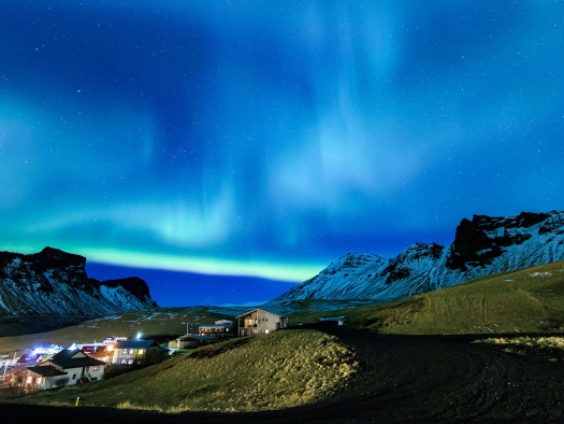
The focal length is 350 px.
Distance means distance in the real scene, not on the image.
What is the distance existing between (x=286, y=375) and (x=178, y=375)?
17.2 m

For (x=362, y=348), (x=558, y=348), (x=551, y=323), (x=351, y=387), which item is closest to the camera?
(x=351, y=387)

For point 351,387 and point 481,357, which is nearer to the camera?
point 351,387

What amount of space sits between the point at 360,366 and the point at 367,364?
3.65 ft

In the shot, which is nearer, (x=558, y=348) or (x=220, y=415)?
(x=220, y=415)

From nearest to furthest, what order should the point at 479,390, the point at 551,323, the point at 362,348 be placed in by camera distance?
the point at 479,390
the point at 362,348
the point at 551,323

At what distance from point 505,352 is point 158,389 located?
36595mm

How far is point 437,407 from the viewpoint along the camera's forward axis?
1918 centimetres

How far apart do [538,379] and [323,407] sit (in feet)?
46.5

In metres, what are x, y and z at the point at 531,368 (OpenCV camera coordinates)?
(18.37, 11.57, 26.20)

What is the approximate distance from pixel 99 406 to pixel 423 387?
3014cm

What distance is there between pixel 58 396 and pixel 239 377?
29329mm

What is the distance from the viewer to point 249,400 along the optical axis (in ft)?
88.6

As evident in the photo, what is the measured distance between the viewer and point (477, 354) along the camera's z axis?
1334 inches

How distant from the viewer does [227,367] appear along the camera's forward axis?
40600mm

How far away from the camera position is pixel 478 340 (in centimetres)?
4498

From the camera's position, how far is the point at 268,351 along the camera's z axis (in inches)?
1701

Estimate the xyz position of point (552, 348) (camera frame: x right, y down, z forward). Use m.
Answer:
(24.23, 12.22, 31.87)

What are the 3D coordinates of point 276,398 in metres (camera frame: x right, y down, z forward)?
(-0.47, 14.31, 26.48)

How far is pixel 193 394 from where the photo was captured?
33150 mm

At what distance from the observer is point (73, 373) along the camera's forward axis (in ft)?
212

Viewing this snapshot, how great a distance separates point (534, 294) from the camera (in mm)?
73673

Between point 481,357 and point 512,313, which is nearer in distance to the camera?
point 481,357
